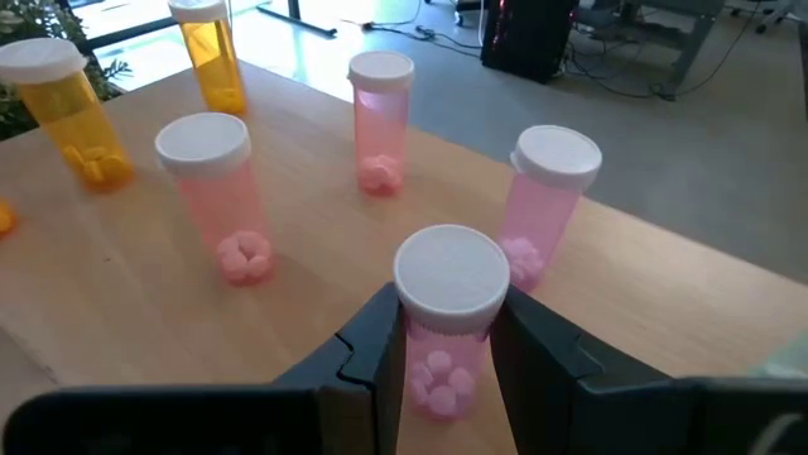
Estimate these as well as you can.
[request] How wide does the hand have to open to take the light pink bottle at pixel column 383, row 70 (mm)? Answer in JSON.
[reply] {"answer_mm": 22}
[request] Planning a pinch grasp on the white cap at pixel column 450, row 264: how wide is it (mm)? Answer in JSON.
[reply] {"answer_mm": 24}
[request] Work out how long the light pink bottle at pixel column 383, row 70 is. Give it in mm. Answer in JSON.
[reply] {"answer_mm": 66}
